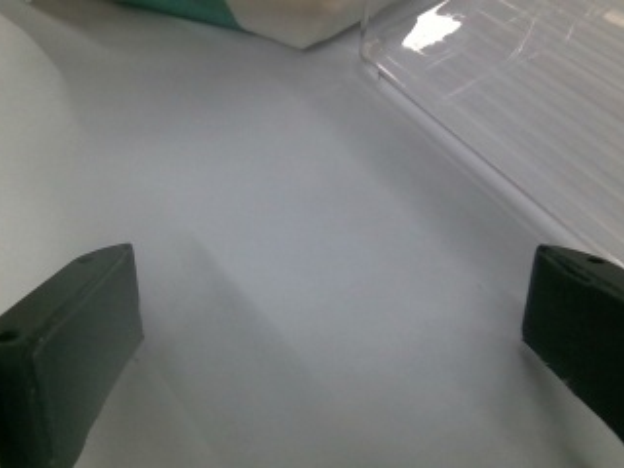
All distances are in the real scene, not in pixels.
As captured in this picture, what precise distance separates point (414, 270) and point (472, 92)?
0.230 ft

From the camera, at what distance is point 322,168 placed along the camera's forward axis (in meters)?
0.127

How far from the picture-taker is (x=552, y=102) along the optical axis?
0.142m

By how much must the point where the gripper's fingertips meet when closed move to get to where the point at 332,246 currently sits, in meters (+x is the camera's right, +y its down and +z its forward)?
(0.002, -0.005, 0.001)

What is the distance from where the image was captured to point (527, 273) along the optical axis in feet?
0.371

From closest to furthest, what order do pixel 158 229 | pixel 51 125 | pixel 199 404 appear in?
pixel 199 404 → pixel 158 229 → pixel 51 125

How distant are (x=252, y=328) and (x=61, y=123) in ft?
0.327

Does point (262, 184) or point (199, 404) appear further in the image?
point (262, 184)

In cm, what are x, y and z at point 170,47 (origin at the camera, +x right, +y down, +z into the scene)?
(-5.3, -7.0, 15.7)

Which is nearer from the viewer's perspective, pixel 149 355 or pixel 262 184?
pixel 149 355

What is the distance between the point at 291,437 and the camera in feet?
0.298

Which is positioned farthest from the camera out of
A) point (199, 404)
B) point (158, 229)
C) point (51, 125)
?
point (51, 125)

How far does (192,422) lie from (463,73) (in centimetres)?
13.7

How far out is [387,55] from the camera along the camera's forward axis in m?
0.153

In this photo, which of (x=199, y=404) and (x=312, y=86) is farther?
(x=312, y=86)

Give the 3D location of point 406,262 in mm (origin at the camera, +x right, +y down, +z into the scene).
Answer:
(25, 7, 112)

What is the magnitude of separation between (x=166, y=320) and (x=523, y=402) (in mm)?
85

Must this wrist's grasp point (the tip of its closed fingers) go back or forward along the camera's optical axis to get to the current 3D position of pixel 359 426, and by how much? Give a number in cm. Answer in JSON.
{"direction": "back", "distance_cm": 2.0}

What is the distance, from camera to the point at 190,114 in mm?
139

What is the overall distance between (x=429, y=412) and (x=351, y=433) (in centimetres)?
1.8

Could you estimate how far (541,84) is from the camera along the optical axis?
14.6cm

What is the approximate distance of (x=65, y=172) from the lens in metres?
0.128

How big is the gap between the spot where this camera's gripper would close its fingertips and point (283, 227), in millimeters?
16

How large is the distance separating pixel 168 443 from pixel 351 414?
4.0 centimetres

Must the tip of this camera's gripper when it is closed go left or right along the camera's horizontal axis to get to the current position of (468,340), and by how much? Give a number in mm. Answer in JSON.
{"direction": "right", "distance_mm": 34}

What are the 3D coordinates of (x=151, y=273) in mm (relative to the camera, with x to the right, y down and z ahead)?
(-43, 11, 111)

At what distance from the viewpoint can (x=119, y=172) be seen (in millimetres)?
127
